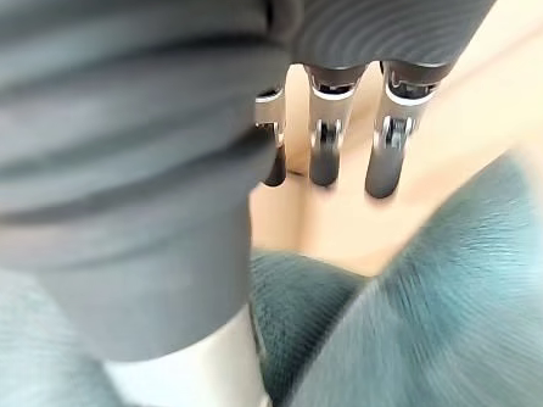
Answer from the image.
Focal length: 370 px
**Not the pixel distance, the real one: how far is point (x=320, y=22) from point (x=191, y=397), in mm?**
73 millimeters.

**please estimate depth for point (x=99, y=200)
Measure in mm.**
51 millimeters.

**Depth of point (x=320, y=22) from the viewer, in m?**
0.072 meters.

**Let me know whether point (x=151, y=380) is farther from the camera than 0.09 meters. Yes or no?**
No.

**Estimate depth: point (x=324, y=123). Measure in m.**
0.154 meters.

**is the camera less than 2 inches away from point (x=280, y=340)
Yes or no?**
No.

